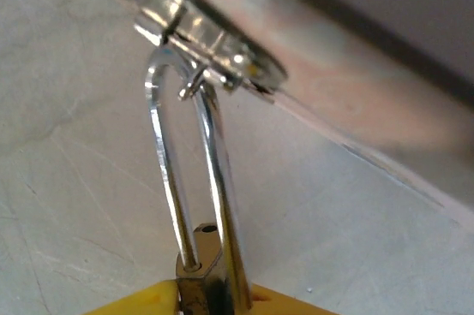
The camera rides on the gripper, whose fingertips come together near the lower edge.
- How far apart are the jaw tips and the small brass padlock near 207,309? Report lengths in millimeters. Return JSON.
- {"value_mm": 8}
